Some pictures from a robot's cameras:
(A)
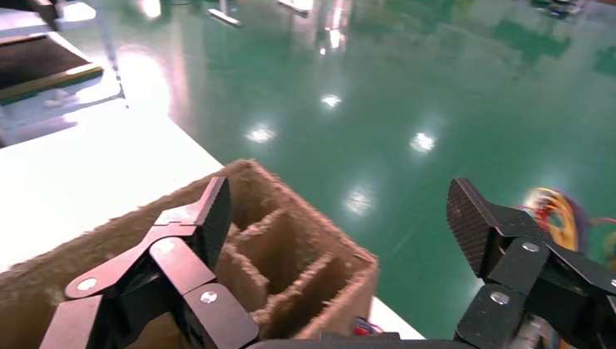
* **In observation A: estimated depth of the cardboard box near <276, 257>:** 0.5 meters.
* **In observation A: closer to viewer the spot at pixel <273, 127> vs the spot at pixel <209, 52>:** The spot at pixel <273, 127>.
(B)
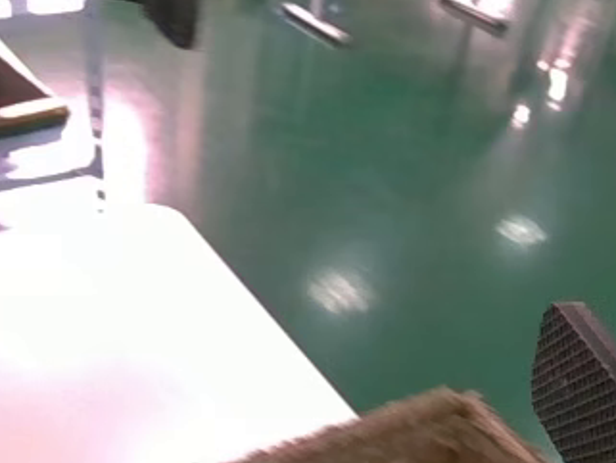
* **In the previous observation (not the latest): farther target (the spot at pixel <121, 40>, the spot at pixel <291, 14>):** The spot at pixel <291, 14>.
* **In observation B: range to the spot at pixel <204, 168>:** 2.7 meters.
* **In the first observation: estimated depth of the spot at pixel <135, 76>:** 2.6 meters.
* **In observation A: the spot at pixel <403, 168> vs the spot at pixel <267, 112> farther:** The spot at pixel <267, 112>.
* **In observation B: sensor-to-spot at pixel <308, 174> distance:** 2.7 meters.
